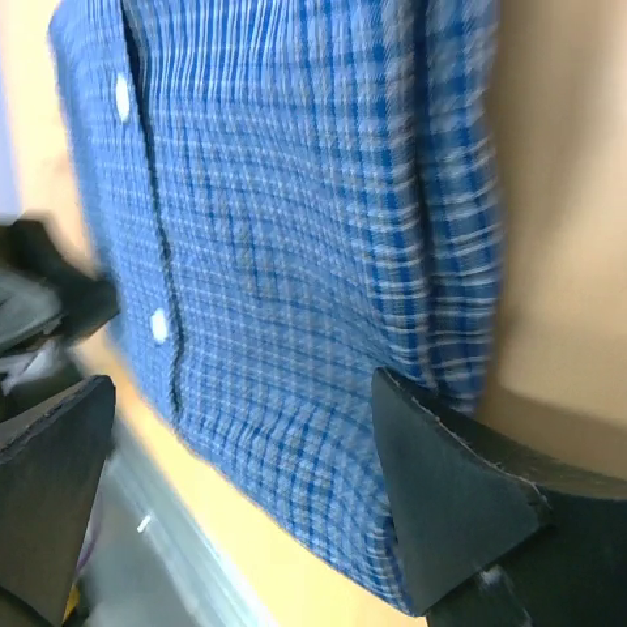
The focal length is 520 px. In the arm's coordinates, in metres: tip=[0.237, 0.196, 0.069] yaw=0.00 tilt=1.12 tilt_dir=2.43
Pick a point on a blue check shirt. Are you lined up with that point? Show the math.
Blue check shirt: at (285, 156)
Going straight down, the gripper lands at: (326, 363)
Offset right in the image ≈ -0.003 m
Offset up in the image ≈ 0.063 m
Image right, in the arm's axes = (cos(yaw), sin(yaw)) = (cos(0.00), sin(0.00)) = (1.000, 0.000)
Image up, in the arm's axes = (-sin(yaw), cos(yaw)) = (0.000, 1.000)
Move = offset right · image right + offset up · image up = -0.003 · (1.000, 0.000) + 0.063 · (0.000, 1.000) = (-0.003, 0.063) m
New position = tip + move = (0.237, 0.196) + (-0.003, 0.063) = (0.234, 0.259) m
Distance to move = √((-0.003)² + 0.063²) = 0.063 m
Lined up (within 0.02 m)? 0.063 ≥ 0.02, so no
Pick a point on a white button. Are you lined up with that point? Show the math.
White button: at (122, 90)
Going straight down, the gripper lands at: (326, 363)
Offset right in the image ≈ -0.091 m
Offset up in the image ≈ 0.093 m
Image right, in the arm's axes = (cos(yaw), sin(yaw)) = (cos(0.00), sin(0.00)) = (1.000, 0.000)
Image up, in the arm's axes = (-sin(yaw), cos(yaw)) = (0.000, 1.000)
Move = offset right · image right + offset up · image up = -0.091 · (1.000, 0.000) + 0.093 · (0.000, 1.000) = (-0.091, 0.093) m
New position = tip + move = (0.237, 0.196) + (-0.091, 0.093) = (0.146, 0.289) m
Distance to move = √((-0.091)² + 0.093²) = 0.130 m
Lined up (within 0.02 m)? 0.130 ≥ 0.02, so no
